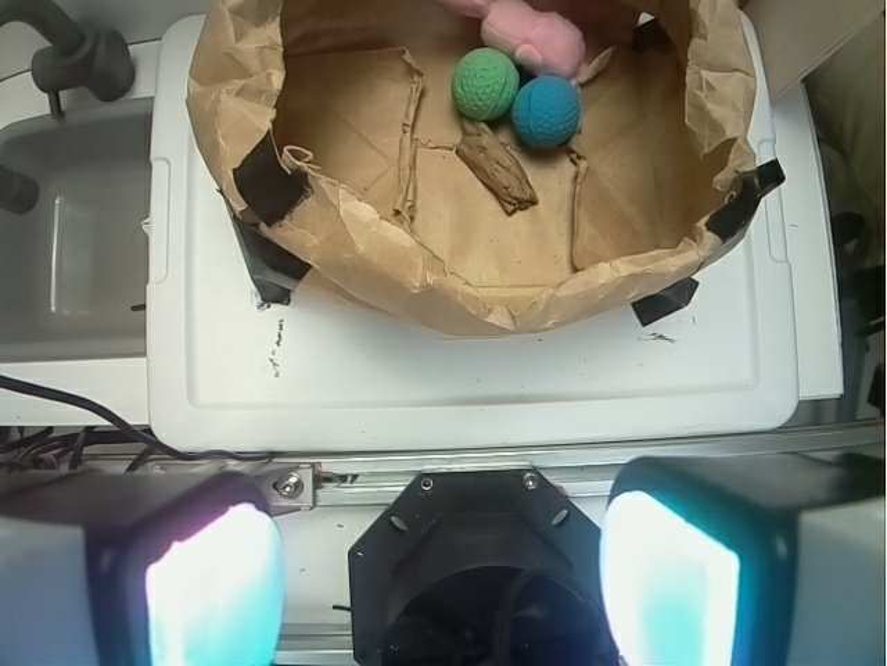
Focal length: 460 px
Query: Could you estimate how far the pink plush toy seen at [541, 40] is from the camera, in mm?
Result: 252mm.
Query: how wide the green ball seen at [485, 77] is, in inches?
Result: 1.5in.
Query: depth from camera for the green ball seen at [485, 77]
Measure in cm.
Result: 25.2cm.
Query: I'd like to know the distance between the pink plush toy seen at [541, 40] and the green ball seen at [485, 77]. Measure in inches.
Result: 1.5in.
